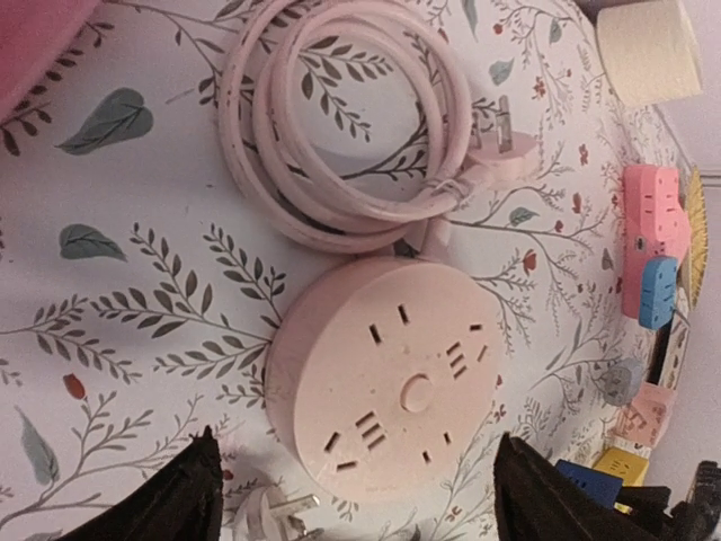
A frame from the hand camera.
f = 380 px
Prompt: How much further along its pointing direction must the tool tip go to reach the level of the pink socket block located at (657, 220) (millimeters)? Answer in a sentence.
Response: Along where the gripper points, the separation between its tips and the pink socket block located at (657, 220) is 183 mm.

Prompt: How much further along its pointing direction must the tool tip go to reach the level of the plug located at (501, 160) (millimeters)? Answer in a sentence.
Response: Along where the gripper points, the separation between its tips and the plug located at (501, 160) is 90 mm.

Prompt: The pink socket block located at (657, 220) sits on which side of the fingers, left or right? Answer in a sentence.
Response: The side of the gripper that the pink socket block located at (657, 220) is on is the right.

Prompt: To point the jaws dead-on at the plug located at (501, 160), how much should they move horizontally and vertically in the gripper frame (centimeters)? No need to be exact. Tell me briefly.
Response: Move 6 cm right and 6 cm up.

